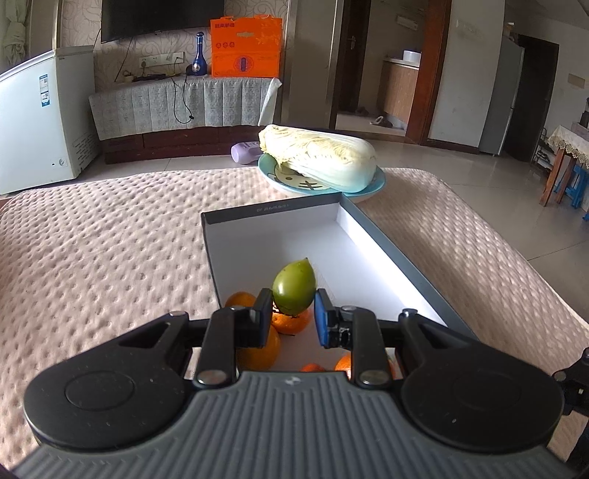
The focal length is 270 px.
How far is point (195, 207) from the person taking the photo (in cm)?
36.7

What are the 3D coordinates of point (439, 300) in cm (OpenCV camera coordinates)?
(12.6, 6.0, 20.9)

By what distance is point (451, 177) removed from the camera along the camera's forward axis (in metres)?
1.929

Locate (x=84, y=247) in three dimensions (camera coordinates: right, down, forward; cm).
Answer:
(-26.8, 2.1, 27.7)

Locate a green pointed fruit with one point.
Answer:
(294, 287)

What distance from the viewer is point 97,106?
1.274 m

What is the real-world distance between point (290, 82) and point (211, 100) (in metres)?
0.677

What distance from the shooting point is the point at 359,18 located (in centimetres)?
251.5

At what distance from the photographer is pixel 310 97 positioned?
6.323 feet

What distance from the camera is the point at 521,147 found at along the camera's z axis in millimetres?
2684

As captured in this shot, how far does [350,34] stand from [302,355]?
3550 millimetres

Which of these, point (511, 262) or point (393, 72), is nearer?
point (511, 262)

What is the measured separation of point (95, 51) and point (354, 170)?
2207 millimetres

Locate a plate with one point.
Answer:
[379,181]

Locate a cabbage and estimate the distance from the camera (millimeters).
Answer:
(320, 156), 390 millimeters

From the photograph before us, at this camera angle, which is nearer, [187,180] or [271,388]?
[271,388]

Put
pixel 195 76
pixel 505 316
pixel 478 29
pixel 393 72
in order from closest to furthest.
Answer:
pixel 505 316
pixel 195 76
pixel 478 29
pixel 393 72

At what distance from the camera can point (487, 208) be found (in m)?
1.613

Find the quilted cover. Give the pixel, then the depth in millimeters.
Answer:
(95, 236), 296 millimeters

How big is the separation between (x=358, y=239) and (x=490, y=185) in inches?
93.33

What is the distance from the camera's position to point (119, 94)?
1279 mm
